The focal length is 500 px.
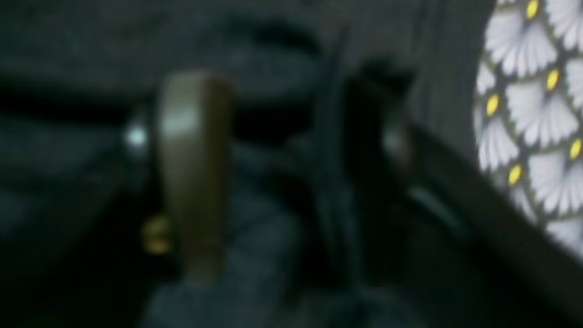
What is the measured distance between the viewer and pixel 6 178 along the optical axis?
0.14 metres

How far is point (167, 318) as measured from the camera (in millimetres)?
155

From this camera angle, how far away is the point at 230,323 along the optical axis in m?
0.16

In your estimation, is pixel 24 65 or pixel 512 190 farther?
pixel 512 190

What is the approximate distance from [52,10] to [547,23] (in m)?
0.17

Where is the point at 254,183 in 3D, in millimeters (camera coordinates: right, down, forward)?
(-11, 6, 155)

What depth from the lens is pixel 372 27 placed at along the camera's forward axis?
158mm

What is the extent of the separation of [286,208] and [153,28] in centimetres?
6.8

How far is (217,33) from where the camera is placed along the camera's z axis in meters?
0.15

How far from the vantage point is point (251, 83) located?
152 mm

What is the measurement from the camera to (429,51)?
6.45 inches

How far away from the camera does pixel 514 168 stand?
187 millimetres

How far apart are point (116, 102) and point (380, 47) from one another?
0.271ft

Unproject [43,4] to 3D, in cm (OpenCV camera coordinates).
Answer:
(-7.1, -4.6, 14.0)

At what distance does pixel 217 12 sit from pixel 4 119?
0.07 metres

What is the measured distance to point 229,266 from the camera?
155 mm

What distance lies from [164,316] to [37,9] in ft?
0.32

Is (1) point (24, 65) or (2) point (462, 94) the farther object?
(2) point (462, 94)

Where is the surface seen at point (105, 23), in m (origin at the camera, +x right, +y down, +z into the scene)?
(-0.054, -0.041, 0.144)

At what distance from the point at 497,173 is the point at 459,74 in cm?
4.0
